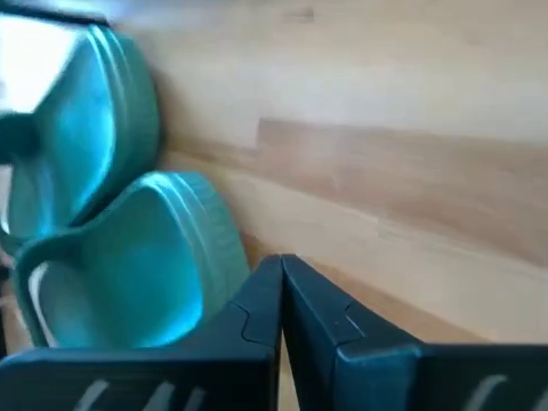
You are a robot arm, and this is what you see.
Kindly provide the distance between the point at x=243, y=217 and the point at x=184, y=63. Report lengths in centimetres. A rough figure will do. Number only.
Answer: 8
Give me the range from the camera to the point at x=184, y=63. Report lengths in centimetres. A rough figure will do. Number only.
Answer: 18
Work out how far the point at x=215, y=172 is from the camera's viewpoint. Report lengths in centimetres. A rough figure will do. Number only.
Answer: 18
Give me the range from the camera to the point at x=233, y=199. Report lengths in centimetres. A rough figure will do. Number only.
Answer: 18
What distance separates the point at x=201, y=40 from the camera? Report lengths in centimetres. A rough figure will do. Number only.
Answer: 17
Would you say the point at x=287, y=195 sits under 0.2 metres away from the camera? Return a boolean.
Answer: True
